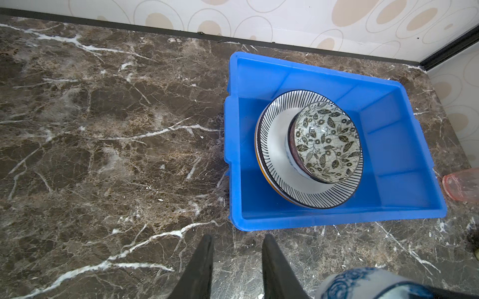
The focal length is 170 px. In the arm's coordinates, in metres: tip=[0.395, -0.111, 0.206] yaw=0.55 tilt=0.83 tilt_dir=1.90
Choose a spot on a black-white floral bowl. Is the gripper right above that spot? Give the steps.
Black-white floral bowl: at (323, 148)
Going straight down, the gripper lands at: (208, 225)
Gap right in the picture ≈ 0.190 m
Gap up in the picture ≈ 0.115 m
Picture right, in the arm's axes = (cos(yaw), sin(yaw)) = (cos(0.55), sin(0.55)) = (0.853, 0.523)
Picture up, in the arm's axes = (-sin(yaw), cos(yaw)) = (-0.523, 0.853)
Move = gap right × picture right + gap up × picture up = 0.190 × (0.853, 0.523) + 0.115 × (-0.523, 0.853) = (0.102, 0.197) m
New position = tip + move = (0.395, -0.111) + (0.102, 0.197) = (0.497, 0.086) m
Length of the move = √(0.102² + 0.197²) = 0.222 m
Lined up (within 0.02 m)? 0.222 ≥ 0.02, so no
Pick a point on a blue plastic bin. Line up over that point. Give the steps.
Blue plastic bin: at (398, 192)
Going straight down, the gripper lands at: (208, 225)
Gap right in the picture ≈ 0.367 m
Gap up in the picture ≈ 0.049 m
Picture right, in the arm's axes = (cos(yaw), sin(yaw)) = (cos(0.55), sin(0.55)) = (0.853, 0.523)
Picture up, in the arm's axes = (-sin(yaw), cos(yaw)) = (-0.523, 0.853)
Move = gap right × picture right + gap up × picture up = 0.367 × (0.853, 0.523) + 0.049 × (-0.523, 0.853) = (0.287, 0.234) m
New position = tip + move = (0.395, -0.111) + (0.287, 0.234) = (0.682, 0.123) m
Length of the move = √(0.287² + 0.234²) = 0.370 m
Lined up before the move (within 0.02 m)? 0.370 ≥ 0.02, so no
